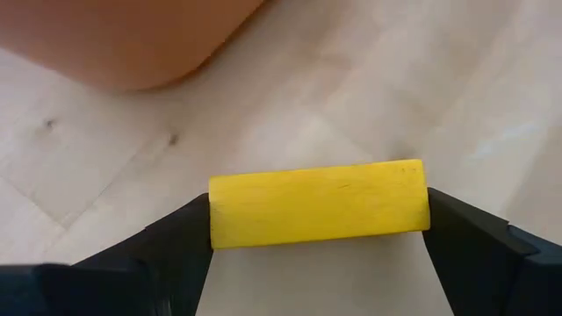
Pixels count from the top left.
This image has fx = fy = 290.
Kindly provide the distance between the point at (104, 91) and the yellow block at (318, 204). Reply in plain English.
That's roughly 100 mm.
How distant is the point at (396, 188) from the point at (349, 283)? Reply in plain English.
About 47 mm.
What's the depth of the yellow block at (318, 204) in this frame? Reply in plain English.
The yellow block at (318, 204) sits about 92 mm away.
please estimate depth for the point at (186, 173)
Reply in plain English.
I'd say 116 mm.
